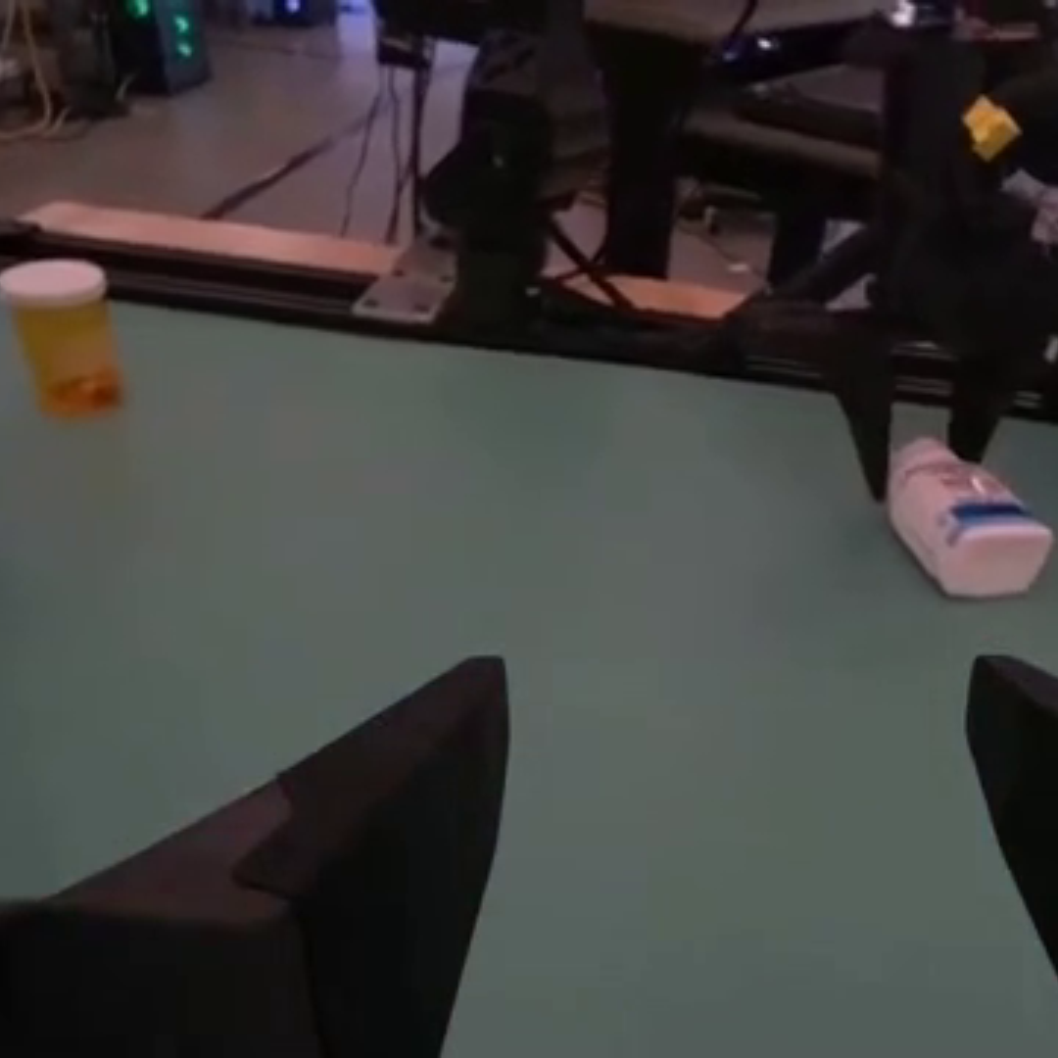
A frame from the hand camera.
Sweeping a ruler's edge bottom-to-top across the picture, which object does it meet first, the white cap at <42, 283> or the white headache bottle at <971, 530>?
the white headache bottle
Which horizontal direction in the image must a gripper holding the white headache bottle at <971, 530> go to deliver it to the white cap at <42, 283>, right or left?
left
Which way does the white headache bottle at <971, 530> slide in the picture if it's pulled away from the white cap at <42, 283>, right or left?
right
